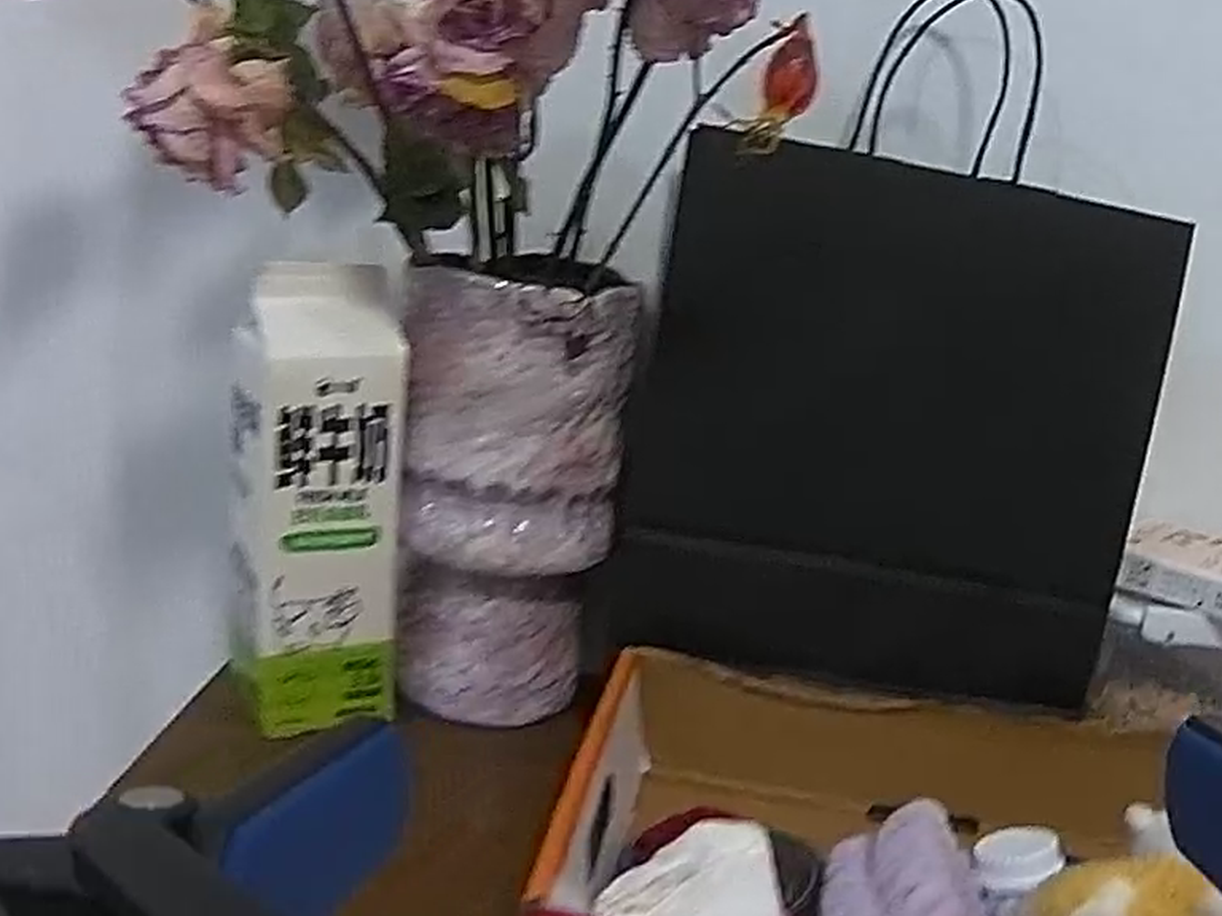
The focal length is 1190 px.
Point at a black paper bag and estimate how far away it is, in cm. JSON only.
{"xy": [896, 402], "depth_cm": 58.4}
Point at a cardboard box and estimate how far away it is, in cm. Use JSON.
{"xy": [684, 733], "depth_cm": 58.9}
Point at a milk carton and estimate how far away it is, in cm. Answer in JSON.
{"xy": [321, 352], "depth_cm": 52.6}
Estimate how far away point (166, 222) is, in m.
0.664
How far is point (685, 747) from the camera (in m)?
0.591
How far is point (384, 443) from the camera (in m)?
0.554
